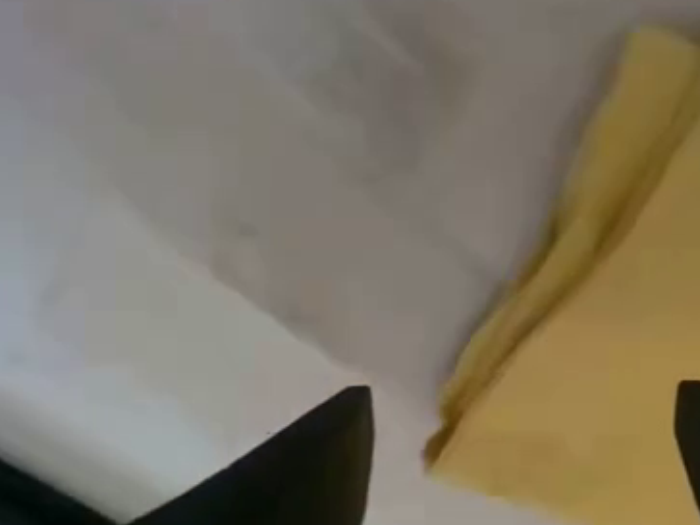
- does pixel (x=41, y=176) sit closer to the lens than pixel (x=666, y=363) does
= nope
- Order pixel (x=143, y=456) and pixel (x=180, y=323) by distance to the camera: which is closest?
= pixel (x=180, y=323)
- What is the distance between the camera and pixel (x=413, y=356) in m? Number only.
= 0.16
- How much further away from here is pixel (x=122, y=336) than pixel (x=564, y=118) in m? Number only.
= 0.06
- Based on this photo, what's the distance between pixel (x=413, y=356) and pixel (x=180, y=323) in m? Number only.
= 0.06
